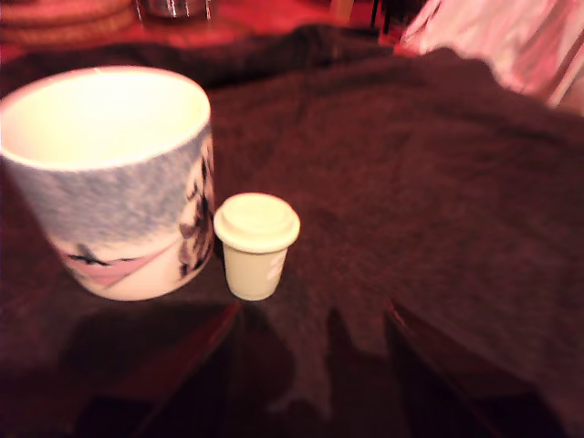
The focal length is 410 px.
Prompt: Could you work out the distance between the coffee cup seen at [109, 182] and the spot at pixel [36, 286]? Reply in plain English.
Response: About 0.087 m.

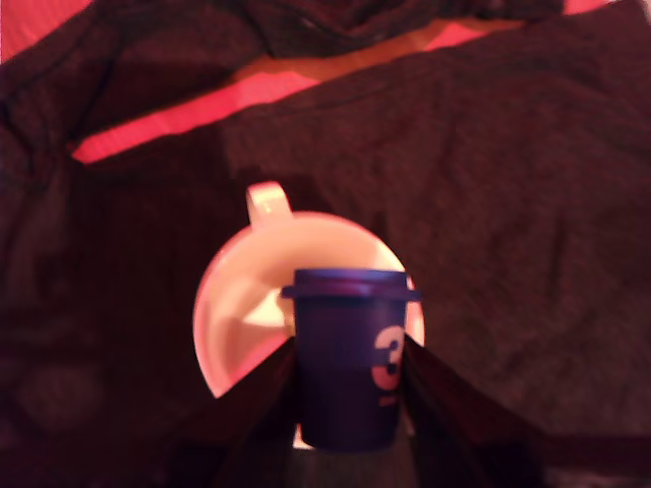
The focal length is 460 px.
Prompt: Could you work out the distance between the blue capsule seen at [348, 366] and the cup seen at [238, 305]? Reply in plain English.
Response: About 0.086 m.

